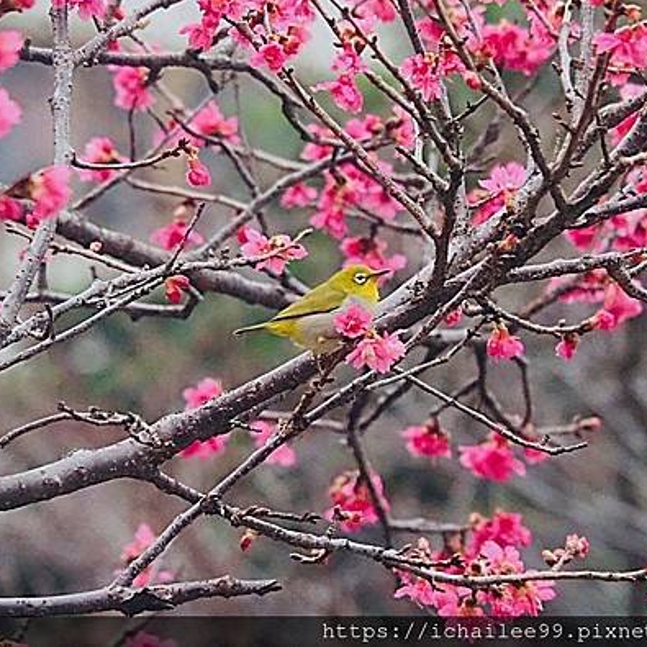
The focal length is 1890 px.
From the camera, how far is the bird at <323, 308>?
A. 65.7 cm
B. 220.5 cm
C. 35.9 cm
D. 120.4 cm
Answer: D. 120.4 cm
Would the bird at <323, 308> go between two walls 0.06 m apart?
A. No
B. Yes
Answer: B. Yes
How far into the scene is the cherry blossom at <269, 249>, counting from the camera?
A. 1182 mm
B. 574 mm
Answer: A. 1182 mm
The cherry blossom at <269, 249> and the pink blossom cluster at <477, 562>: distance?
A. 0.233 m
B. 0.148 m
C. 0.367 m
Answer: A. 0.233 m
